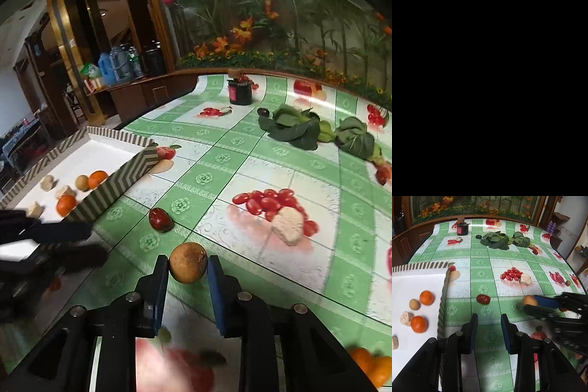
Question: Which one's further back, the small round brown fruit at (188, 263) or the green-checked tabletop at (243, 169)?
Answer: the green-checked tabletop

Question: Which one's further back, point (219, 130) or point (187, 303)?
Answer: point (219, 130)

Question: Which one's further back, point (255, 290) or point (218, 236)?
Answer: point (218, 236)

Question: Which one's further back, point (199, 313) or point (239, 317)?
Answer: point (199, 313)

Question: Quick one: depth of point (128, 98) (inches)? Roughly is fine.
Answer: about 54 inches

Question: How far does the green-checked tabletop at (243, 169) sit from the small round brown fruit at (188, 263) (inches)? Roughly is fine.
Answer: about 6 inches

